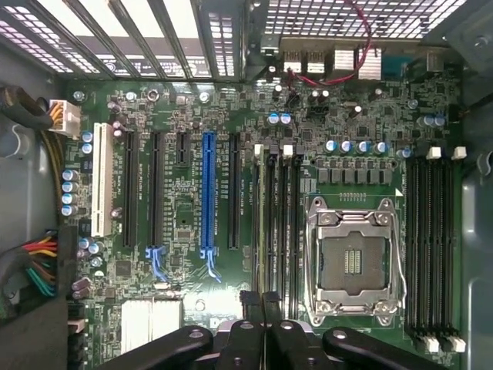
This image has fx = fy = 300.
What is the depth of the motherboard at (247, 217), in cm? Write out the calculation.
True size ~ 31.9 cm
Edge pixels: (65, 218), (460, 217)
Size in the image = sqrt((460 - 65)**2 + (218 - 217)**2) = 395 px
Depth = focal length * true size / size in the image = 300 * 31.9 / 395 = 24.2 cm
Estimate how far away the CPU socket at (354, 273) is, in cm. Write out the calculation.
True size ~ 8.3 cm
Edge pixels: (354, 210), (354, 314)
Size in the image = 314 - 210 = 104 px
Depth = focal length * true size / size in the image = 300 * 8.3 / 104 = 23.9 cm
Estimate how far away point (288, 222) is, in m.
0.242
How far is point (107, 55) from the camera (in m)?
0.202
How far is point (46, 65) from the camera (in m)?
0.216
